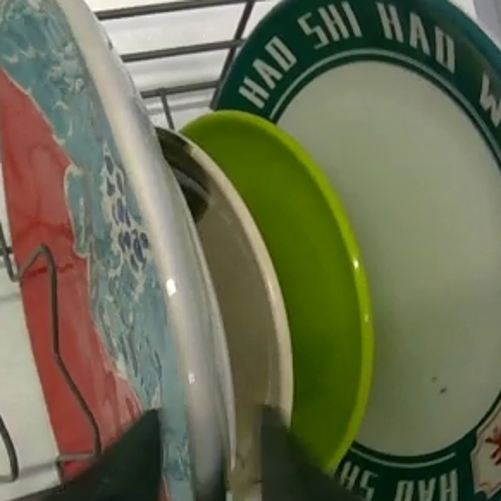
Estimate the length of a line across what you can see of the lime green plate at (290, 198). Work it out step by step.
True size ≈ 11.6 cm
Edge pixels: (243, 112), (357, 429)
Apparent size = √((357 - 243)² + (429 - 112)²) = 337 px
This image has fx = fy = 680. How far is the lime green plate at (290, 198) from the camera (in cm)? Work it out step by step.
Distance from the camera = focal length · true size / apparent size = 680 · 11.6 / 337 = 23.4 cm
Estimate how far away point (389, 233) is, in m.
0.229
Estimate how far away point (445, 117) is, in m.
0.205
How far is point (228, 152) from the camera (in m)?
0.253
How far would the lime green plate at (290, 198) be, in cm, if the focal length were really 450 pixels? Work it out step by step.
Distance from the camera = focal length · true size / apparent size = 450 · 11.6 / 337 = 15.5 cm
